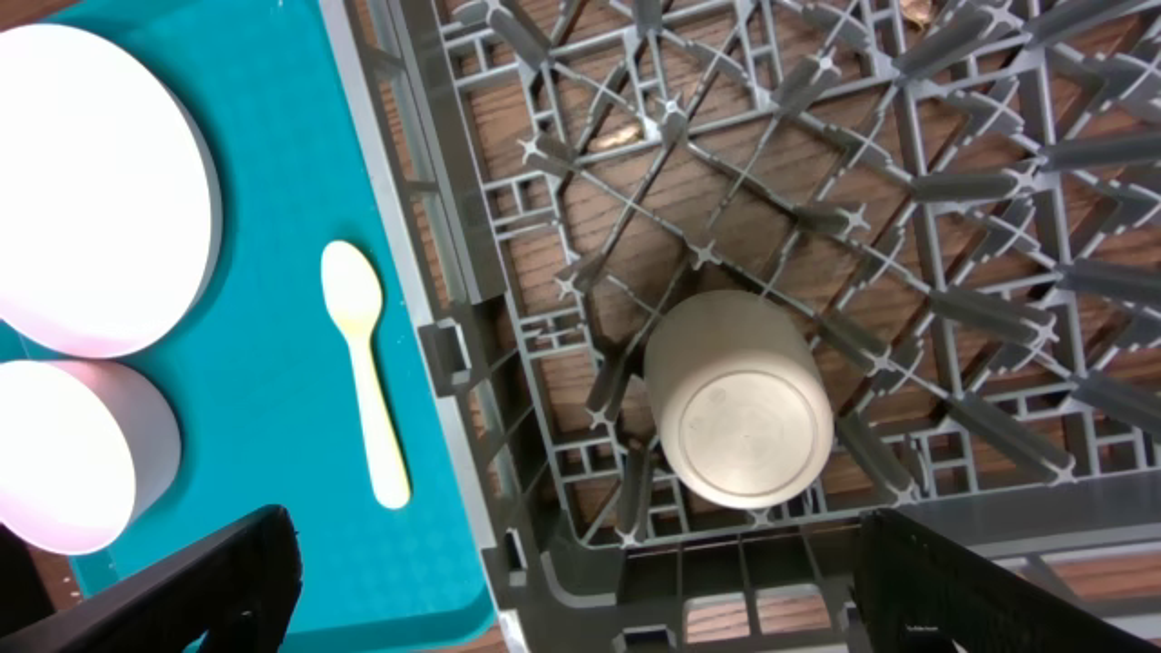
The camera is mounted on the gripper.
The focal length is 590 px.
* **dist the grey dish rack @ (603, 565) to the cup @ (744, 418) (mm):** 158
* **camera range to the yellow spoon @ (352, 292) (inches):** 12.8
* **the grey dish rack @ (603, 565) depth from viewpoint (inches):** 12.2
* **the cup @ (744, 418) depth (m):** 0.192
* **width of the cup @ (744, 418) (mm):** 56
